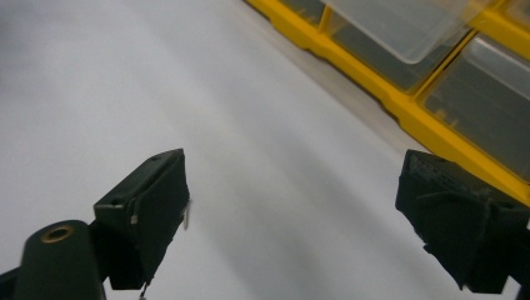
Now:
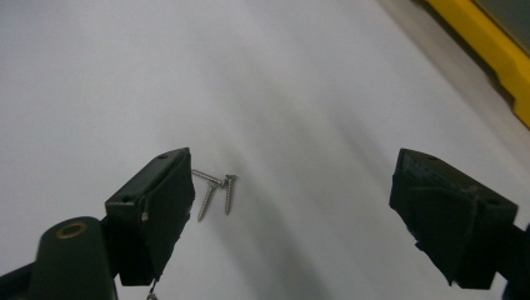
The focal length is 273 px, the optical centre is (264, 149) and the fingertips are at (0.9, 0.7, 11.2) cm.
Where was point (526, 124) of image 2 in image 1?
[411, 134]
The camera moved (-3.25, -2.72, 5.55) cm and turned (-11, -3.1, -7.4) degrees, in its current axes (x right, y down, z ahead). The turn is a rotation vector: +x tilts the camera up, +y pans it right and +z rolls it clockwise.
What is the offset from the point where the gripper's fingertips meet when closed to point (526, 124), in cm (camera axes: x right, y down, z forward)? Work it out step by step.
In image 1: (411, 134)
Lens distortion: small
Without the rotation = (411, 134) rotated by (11, 3.1, 7.4) degrees = (439, 100)
Parallax in x = 439 - 526 = -87 px
Pixels from centre = 439 - 264 = 175 px
Depth = (focal length * move right - pixels from centre * move ahead) / parallax = (273 * (-3.25) - 175 * 5.55) / (-87) = (-887.25 - 971.25) / (-87) = -1858.5 / (-87) = 21.4 cm
Right of the camera ≈ 20.8 cm
Down from the camera ≈ -2.0 cm
From the fingertips = (right, down, depth) - fingertips = (20.8, -2.0, 21.4) - (0.9, 0.7, 11.2) = (19.9, -2.7, 10.2) cm
Between the fingers? no
